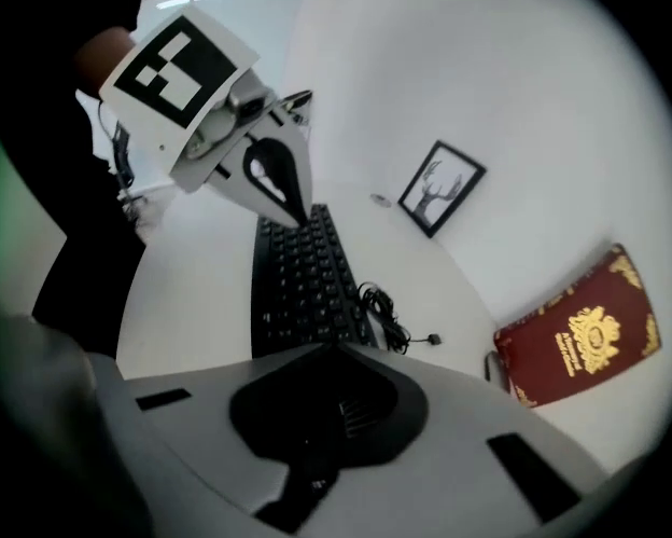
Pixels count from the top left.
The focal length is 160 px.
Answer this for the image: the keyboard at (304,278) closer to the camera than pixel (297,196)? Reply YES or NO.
NO.
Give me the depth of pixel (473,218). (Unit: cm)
28.4 centimetres.
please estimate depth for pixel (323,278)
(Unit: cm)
18.9 centimetres.
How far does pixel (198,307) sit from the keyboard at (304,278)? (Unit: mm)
130 millimetres.
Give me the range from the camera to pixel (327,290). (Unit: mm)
180 millimetres.
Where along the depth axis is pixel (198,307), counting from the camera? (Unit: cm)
15.1 centimetres.
